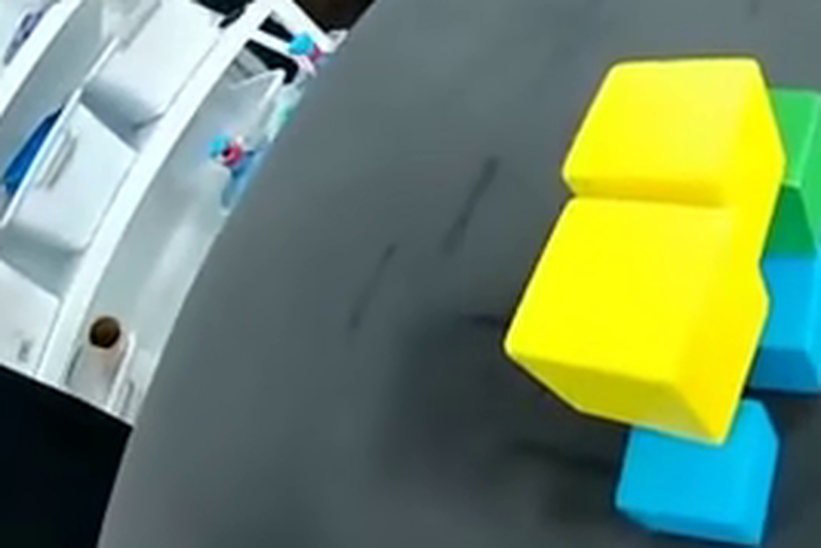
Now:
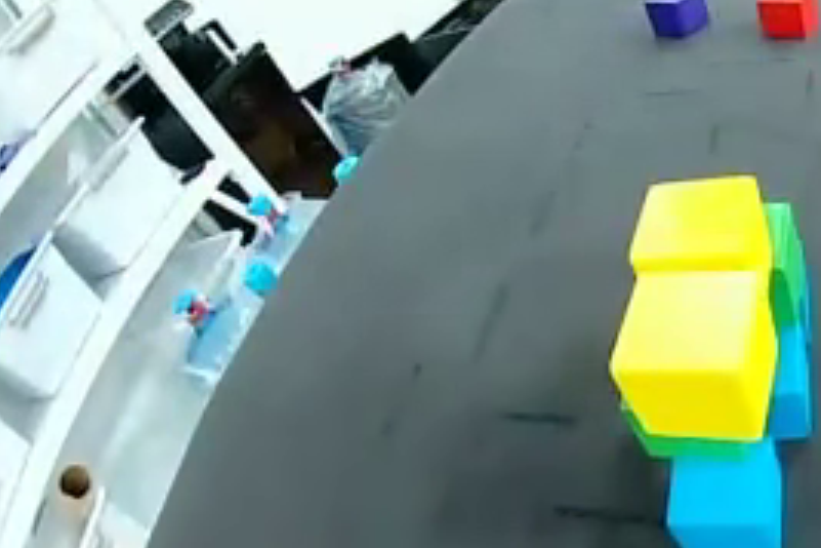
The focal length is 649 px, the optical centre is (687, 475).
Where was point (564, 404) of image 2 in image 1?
hidden
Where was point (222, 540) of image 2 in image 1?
[195, 435]
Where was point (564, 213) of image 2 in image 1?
[571, 75]
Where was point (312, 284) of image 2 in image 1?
[302, 149]
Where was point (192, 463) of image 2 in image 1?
[174, 347]
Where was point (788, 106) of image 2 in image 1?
out of view
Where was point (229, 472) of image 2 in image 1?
[205, 360]
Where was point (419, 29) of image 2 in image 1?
out of view
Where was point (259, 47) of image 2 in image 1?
out of view
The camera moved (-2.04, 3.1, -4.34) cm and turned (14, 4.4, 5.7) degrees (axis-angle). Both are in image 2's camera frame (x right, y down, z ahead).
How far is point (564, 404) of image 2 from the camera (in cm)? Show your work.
Same point in image 1: hidden, so can't triangulate
Estimated depth ≈ 25.4 cm
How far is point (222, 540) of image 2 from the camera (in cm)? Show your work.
Same point in image 1: (195, 435)
Lens distortion: too large to triangulate
Estimated depth ≈ 27.1 cm
